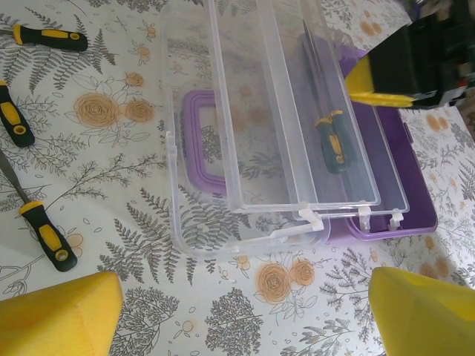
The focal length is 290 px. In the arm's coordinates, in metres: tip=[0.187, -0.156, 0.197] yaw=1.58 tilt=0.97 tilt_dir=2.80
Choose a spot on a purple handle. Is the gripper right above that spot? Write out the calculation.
Purple handle: at (197, 141)
Where the gripper would land: (147, 301)
Error right in the image ≈ 0.035 m
Error up in the image ≈ 0.166 m
Image right, in the arm's axes = (cos(yaw), sin(yaw)) = (cos(1.58), sin(1.58)) = (-0.009, 1.000)
Image up, in the arm's axes = (-sin(yaw), cos(yaw)) = (-1.000, -0.009)
Move = error right · image right + error up · image up = 0.035 · (-0.009, 1.000) + 0.166 · (-1.000, -0.009) = (-0.166, 0.034) m
New position = tip + move = (0.187, -0.156) + (-0.166, 0.034) = (0.021, -0.122) m
Distance to move = √((-0.166)² + 0.034²) = 0.169 m
Lined up (within 0.02 m)? 0.169 ≥ 0.02, so no
